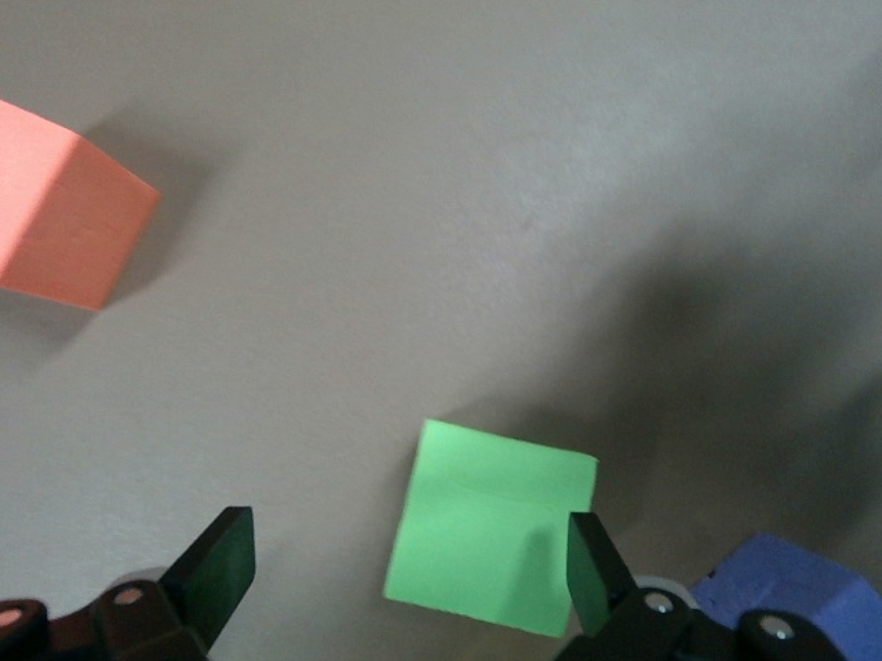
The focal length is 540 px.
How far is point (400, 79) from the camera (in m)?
0.259
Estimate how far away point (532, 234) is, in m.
0.250
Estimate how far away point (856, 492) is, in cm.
23.5
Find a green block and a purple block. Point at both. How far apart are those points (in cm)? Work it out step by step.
Green block: at (478, 554), depth ≈ 17.5 cm
Purple block: at (773, 574), depth ≈ 20.5 cm
Difference in the image plane ≈ 11.8 cm
Depth difference = 20.5 − 17.5 = 3.0 cm
Total distance = √(difference in the image plane² + depth difference²) = √(11.8² + 3.0²) = 12.2 cm
